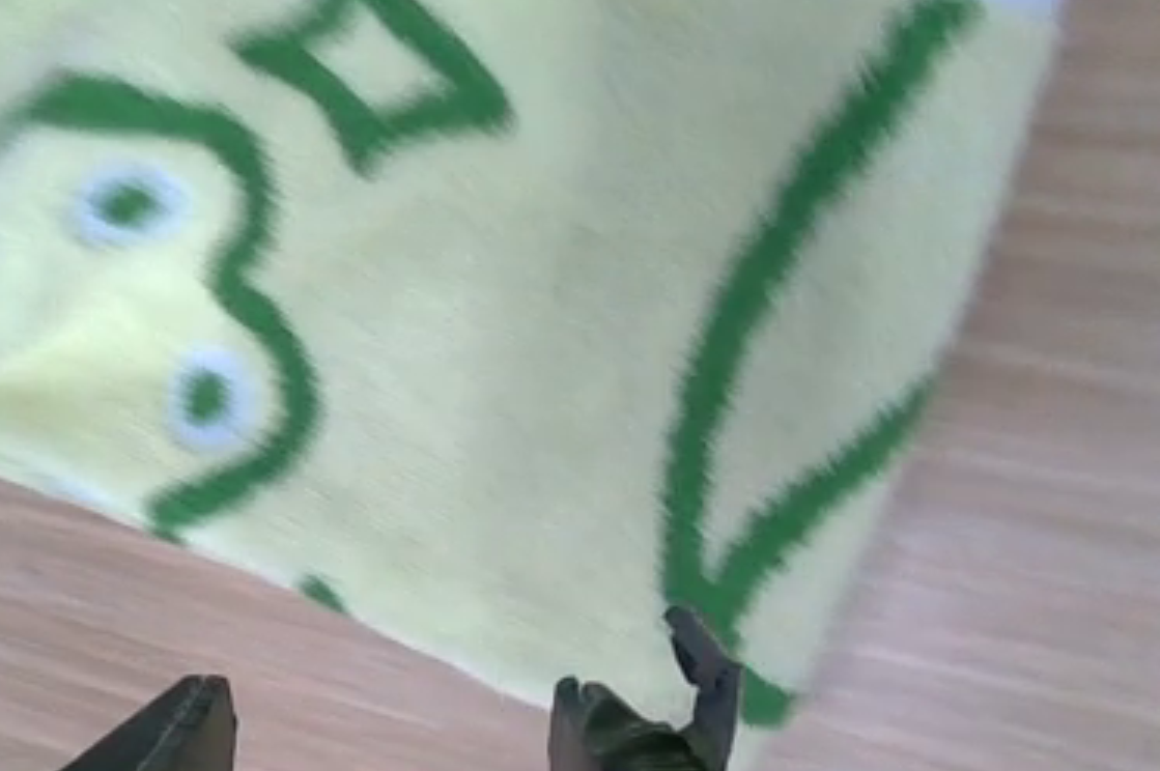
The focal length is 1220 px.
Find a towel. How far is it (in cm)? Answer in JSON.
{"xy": [471, 234], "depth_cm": 20.3}
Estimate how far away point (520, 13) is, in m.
0.182
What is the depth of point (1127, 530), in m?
0.187
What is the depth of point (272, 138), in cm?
20.8
